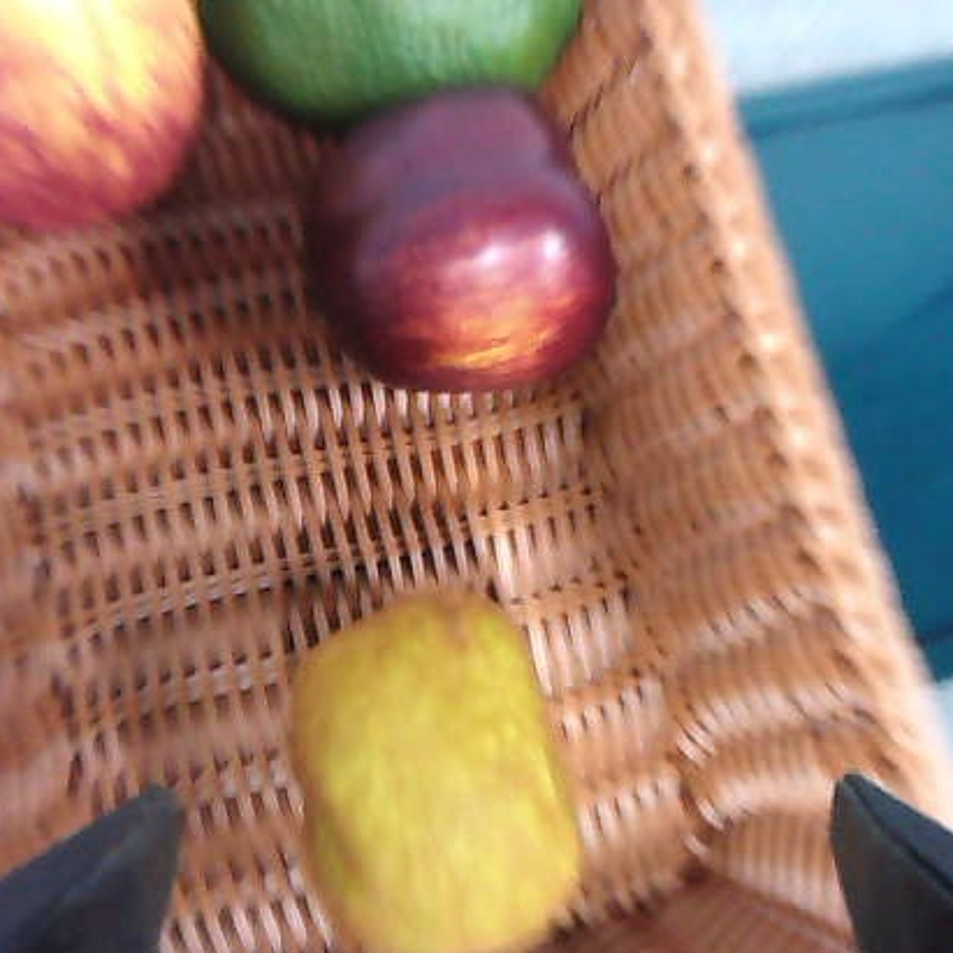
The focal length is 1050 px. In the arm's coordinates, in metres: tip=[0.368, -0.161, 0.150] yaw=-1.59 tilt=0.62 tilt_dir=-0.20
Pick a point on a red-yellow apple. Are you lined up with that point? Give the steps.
Red-yellow apple: pixel (8, 96)
Spot straight below the gripper: (468, 818)
Error right in the picture: about -0.087 m
Error up in the picture: about 0.129 m
Picture right, in the arm's axes = (cos(yaw), sin(yaw)) = (cos(-1.59), sin(-1.59)) = (-0.019, -1.000)
Picture up, in the arm's axes = (-sin(yaw), cos(yaw)) = (1.000, -0.019)
Move = error right * picture right + error up * picture up = -0.087 * (-0.019, -1.000) + 0.129 * (1.000, -0.019) = (0.131, 0.085) m
Target = tip + move = (0.368, -0.161) + (0.131, 0.085) = (0.499, -0.076) m
Distance to move = sqrt(0.131^2 + 0.085^2) = 0.156 m
Lined up (within 0.02 m)? 0.156 >= 0.02, so no
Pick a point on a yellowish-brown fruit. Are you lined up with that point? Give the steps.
Yellowish-brown fruit: pixel (434, 787)
Spot straight below the gripper: (468, 818)
Error right in the picture: about -0.006 m
Error up in the picture: about 0.005 m
Picture right, in the arm's axes = (cos(yaw), sin(yaw)) = (cos(-1.59), sin(-1.59)) = (-0.019, -1.000)
Picture up, in the arm's axes = (-sin(yaw), cos(yaw)) = (1.000, -0.019)
Move = error right * picture right + error up * picture up = -0.006 * (-0.019, -1.000) + 0.005 * (1.000, -0.019) = (0.005, 0.006) m
Target = tip + move = (0.368, -0.161) + (0.005, 0.006) = (0.373, -0.155) m
Distance to move = sqrt(0.005^2 + 0.006^2) = 0.008 m
Lined up (within 0.02 m)? 0.008 < 0.02, so yes
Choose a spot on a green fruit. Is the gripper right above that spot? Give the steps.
Green fruit: pixel (388, 42)
Spot straight below the gripper: (468, 818)
Error right in the picture: about -0.018 m
Error up in the picture: about 0.156 m
Picture right, in the arm's axes = (cos(yaw), sin(yaw)) = (cos(-1.59), sin(-1.59)) = (-0.019, -1.000)
Picture up, in the arm's axes = (-sin(yaw), cos(yaw)) = (1.000, -0.019)
Move = error right * picture right + error up * picture up = -0.018 * (-0.019, -1.000) + 0.156 * (1.000, -0.019) = (0.156, 0.015) m
Target = tip + move = (0.368, -0.161) + (0.156, 0.015) = (0.524, -0.146) m
Distance to move = sqrt(0.156^2 + 0.015^2) = 0.157 m
Lined up (within 0.02 m)? 0.157 >= 0.02, so no
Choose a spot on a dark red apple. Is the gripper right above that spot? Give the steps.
Dark red apple: pixel (464, 239)
Spot straight below the gripper: (468, 818)
Error right in the picture: about -0.002 m
Error up in the picture: about 0.107 m
Picture right, in the arm's axes = (cos(yaw), sin(yaw)) = (cos(-1.59), sin(-1.59)) = (-0.019, -1.000)
Picture up, in the arm's axes = (-sin(yaw), cos(yaw)) = (1.000, -0.019)
Move = error right * picture right + error up * picture up = -0.002 * (-0.019, -1.000) + 0.107 * (1.000, -0.019) = (0.107, 0.000) m
Target = tip + move = (0.368, -0.161) + (0.107, 0.000) = (0.475, -0.161) m
Distance to move = sqrt(0.107^2 + 0.000^2) = 0.107 m
Lined up (within 0.02 m)? 0.107 >= 0.02, so no
